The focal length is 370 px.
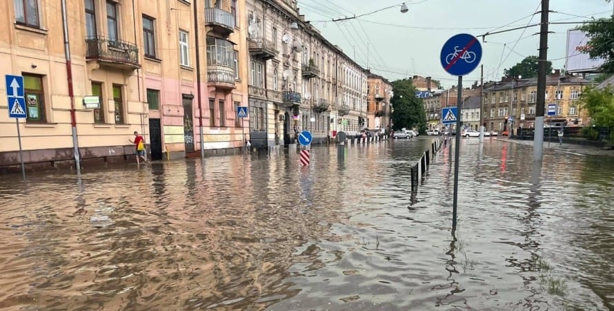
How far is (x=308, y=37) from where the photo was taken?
146ft

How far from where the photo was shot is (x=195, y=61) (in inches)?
966

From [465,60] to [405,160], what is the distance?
50.5 feet

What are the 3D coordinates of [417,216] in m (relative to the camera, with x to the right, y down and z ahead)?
(2.11, 1.17, 7.00)

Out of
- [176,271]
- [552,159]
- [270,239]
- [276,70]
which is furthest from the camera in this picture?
[276,70]

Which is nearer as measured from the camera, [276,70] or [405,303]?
[405,303]

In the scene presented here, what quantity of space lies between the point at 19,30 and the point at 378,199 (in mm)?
15187

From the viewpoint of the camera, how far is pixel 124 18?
62.3ft

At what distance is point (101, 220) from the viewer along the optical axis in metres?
6.84

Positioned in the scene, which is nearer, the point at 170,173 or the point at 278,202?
the point at 278,202

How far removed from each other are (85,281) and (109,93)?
54.3 feet

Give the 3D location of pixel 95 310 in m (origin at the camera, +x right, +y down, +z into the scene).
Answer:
(-1.99, 1.45, 3.45)

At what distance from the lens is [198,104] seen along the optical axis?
24.8 m

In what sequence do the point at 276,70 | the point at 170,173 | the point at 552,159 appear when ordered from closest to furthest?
1. the point at 170,173
2. the point at 552,159
3. the point at 276,70

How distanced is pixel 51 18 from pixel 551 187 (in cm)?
1946

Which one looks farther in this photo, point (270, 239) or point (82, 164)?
point (82, 164)

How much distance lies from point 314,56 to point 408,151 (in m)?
22.9

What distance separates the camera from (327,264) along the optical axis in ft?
15.0

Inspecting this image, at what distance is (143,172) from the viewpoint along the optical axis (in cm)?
1497

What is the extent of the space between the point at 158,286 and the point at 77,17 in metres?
17.1

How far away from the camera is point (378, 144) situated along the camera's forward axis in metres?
45.8

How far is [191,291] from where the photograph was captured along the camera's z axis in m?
3.82

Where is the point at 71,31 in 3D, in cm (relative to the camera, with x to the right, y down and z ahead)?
(-1047, -550, 1630)
